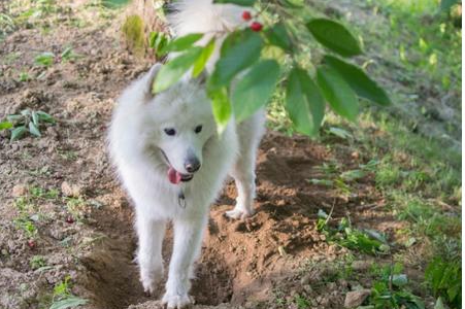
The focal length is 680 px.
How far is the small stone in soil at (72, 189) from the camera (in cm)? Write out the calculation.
Edge pixels: (60, 186), (81, 193)
True span: about 14.7 cm
Apparent span = sqrt((81 - 60)^2 + (193 - 186)^2) = 22 px
Distance = focal length * true span / apparent span = 680 * 14.7 / 22 = 454.4 cm
